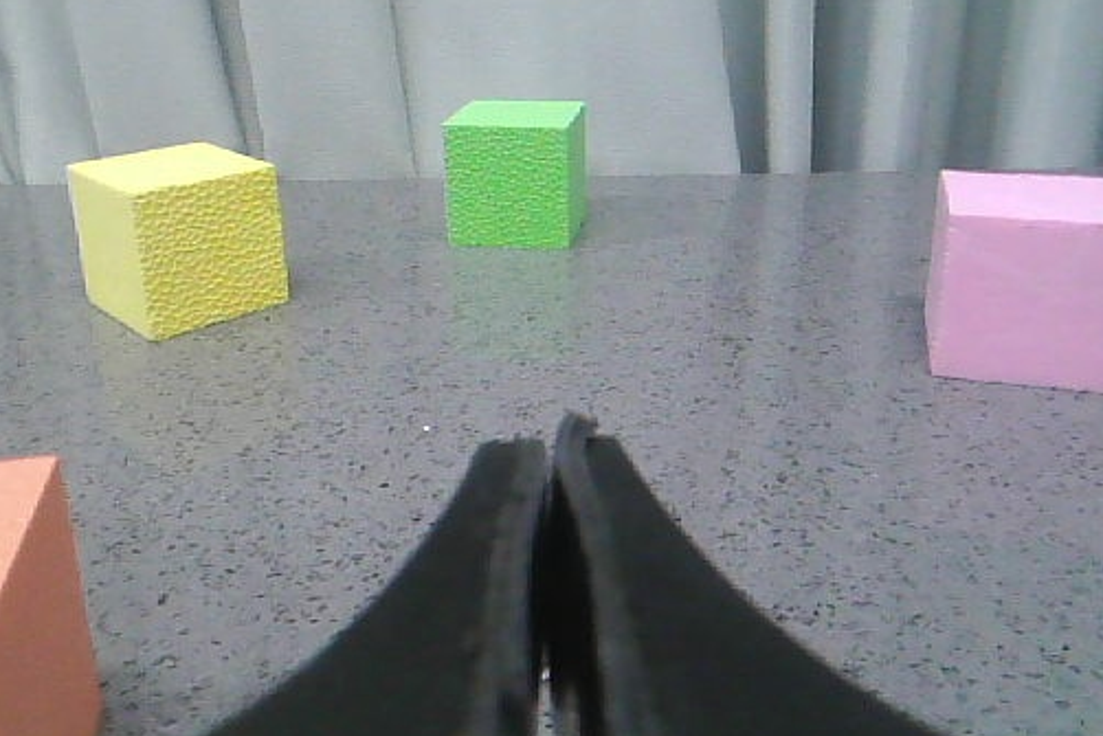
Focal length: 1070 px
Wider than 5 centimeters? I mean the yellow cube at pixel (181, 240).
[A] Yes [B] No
[A] Yes

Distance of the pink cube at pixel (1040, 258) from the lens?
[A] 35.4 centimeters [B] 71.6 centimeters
[A] 35.4 centimeters

